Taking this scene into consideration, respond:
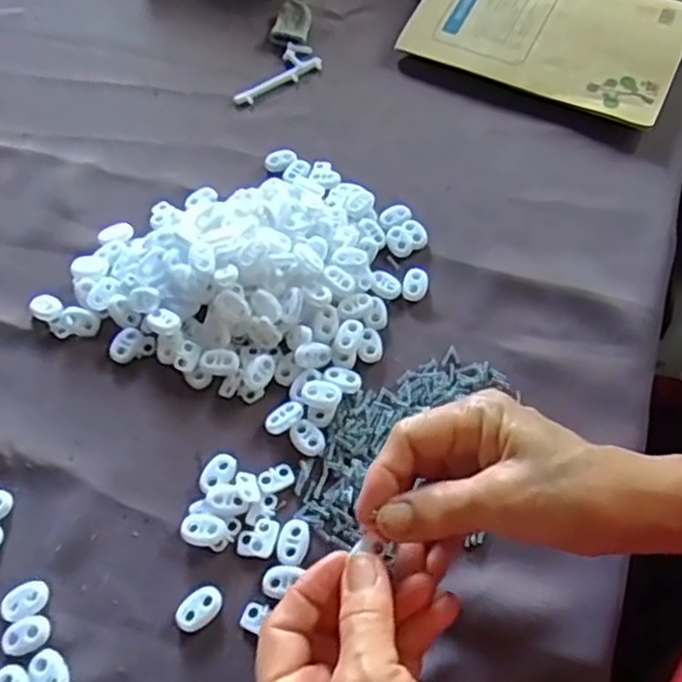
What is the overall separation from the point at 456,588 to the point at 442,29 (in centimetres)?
42.1

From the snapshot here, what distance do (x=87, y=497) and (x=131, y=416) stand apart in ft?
0.159

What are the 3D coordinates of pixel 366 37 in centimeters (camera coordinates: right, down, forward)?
(2.2, -25.6, 59.1)

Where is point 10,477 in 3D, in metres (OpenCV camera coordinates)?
(-0.176, 0.072, 0.417)

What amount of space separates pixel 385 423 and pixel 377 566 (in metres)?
0.113

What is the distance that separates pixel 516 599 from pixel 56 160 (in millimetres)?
427

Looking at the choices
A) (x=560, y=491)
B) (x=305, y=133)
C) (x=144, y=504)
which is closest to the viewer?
(x=560, y=491)

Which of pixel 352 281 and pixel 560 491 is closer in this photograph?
pixel 560 491

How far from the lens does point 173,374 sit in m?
0.439

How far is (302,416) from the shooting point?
16.32 inches

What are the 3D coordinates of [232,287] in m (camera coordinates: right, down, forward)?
(-0.063, -0.033, 0.434)

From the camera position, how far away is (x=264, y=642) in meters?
0.297

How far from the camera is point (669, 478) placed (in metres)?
0.290

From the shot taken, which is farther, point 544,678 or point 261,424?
point 261,424

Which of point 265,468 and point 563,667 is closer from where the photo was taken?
point 563,667

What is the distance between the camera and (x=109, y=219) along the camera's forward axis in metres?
0.505

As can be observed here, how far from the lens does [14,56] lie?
0.599 meters

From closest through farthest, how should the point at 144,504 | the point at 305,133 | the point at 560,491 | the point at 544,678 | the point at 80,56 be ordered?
the point at 560,491
the point at 544,678
the point at 144,504
the point at 305,133
the point at 80,56

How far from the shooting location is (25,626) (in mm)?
376

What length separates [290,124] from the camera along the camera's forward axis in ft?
1.787

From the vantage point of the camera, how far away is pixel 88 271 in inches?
18.34

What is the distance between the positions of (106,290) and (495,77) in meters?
0.322

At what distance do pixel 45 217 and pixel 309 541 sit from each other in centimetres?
29.1
